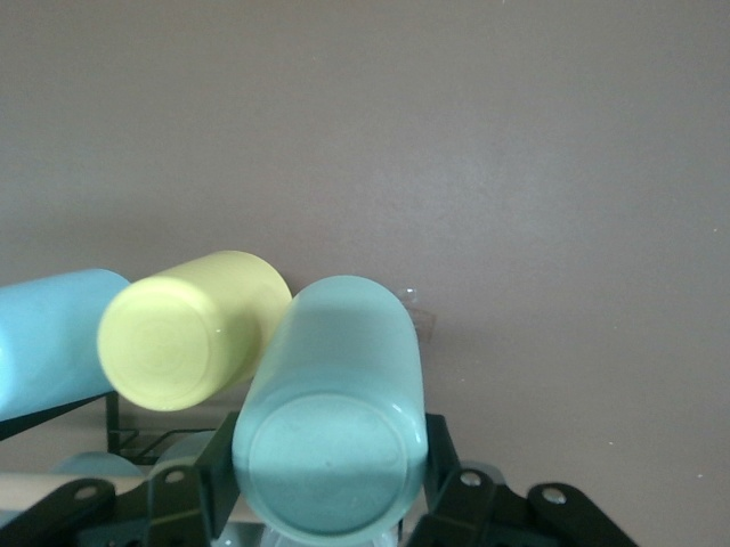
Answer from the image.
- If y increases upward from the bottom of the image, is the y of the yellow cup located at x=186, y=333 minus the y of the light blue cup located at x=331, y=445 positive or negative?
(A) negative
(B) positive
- B
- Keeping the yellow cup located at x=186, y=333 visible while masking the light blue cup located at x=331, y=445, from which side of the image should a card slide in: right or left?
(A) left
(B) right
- B
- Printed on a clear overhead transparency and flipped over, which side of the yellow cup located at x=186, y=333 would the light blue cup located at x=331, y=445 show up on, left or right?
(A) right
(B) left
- B
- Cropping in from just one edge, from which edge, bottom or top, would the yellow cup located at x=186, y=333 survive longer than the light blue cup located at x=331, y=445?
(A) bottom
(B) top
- A
